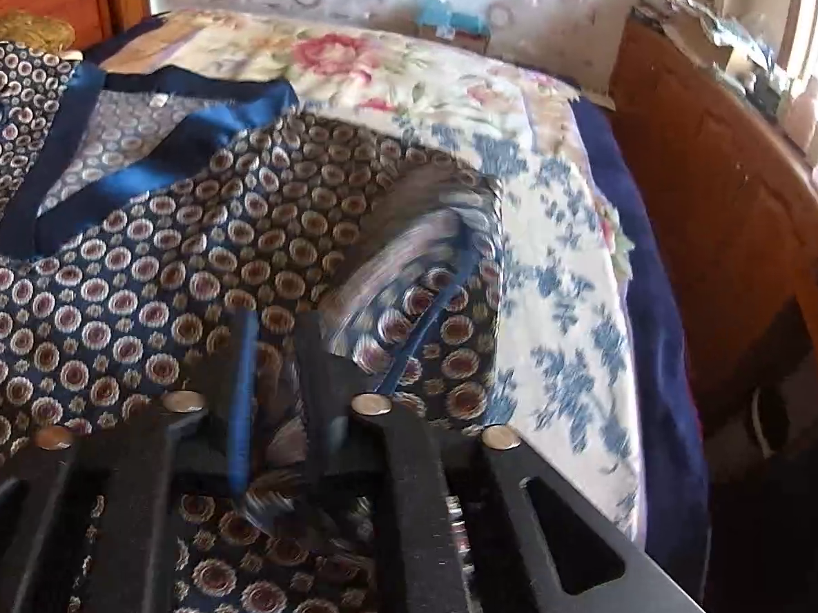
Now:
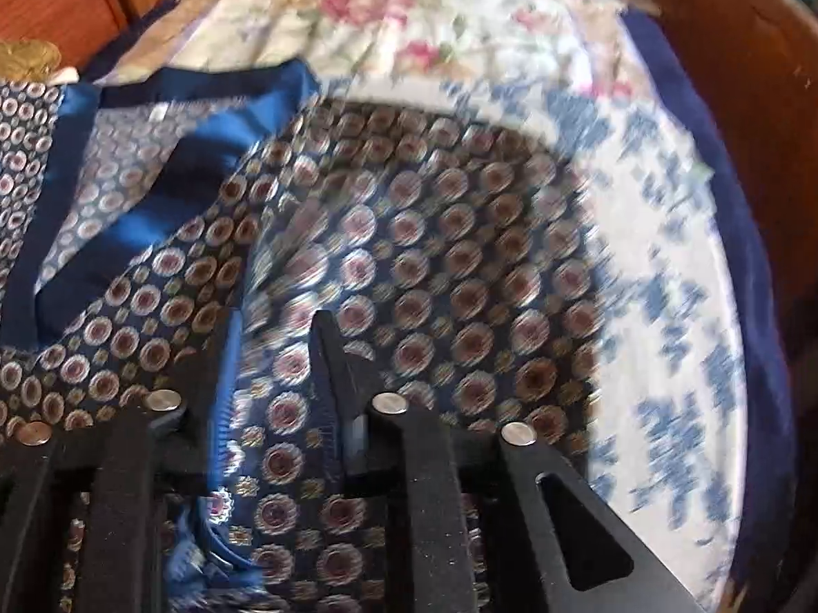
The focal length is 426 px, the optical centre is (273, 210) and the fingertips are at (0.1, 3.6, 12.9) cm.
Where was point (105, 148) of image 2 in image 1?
[109, 119]
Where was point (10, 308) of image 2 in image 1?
[9, 226]
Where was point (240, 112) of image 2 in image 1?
[233, 107]
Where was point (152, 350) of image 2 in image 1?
[142, 265]
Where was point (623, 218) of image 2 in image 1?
[527, 225]
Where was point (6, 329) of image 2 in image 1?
[3, 242]
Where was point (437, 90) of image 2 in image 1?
[389, 121]
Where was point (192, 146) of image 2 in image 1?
[194, 123]
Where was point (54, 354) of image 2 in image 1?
[48, 264]
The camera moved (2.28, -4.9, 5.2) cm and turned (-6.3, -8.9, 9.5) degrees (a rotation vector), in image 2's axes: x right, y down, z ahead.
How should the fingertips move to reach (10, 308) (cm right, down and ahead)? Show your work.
In image 1: (9, 226)
Lens distortion: too large to triangulate
Depth by eye ≈ 20.9 cm
Right of the camera ≈ -15.3 cm
Down from the camera ≈ 5.7 cm
Offset = (right, down, depth) − fingertips = (-15.3, 5.7, 20.9) − (0.1, 3.6, 12.9) = (-15.4, 2.1, 8.0) cm
If I closed now, would that point be between the fingertips? no
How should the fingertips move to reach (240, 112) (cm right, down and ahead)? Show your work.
In image 1: (233, 107)
Lens distortion: small
Corrected for the turn = (233, 107) rotated by (6.3, 8.9, -9.5) degrees = (278, 60)
Disparity in y = 60 − 112 = -52 px
Pixels from centre = 60 − 210 = -150 px
Depth = (focal length × move down − pixels from centre × move ahead) / disparity = (426 × (-4.9) − (-150) × 5.2) / (-52) = (-2087.4 − (-780)) / (-52) = -1307.4 / (-52) = 25.1 cm
Right of the camera ≈ -2.0 cm
Down from the camera ≈ -6.0 cm
Offset = (right, down, depth) − fingertips = (-2.0, -6.0, 25.1) − (0.1, 3.6, 12.9) = (-2.1, -9.6, 12.2) cm
If I closed now, would that point be between the fingertips? no
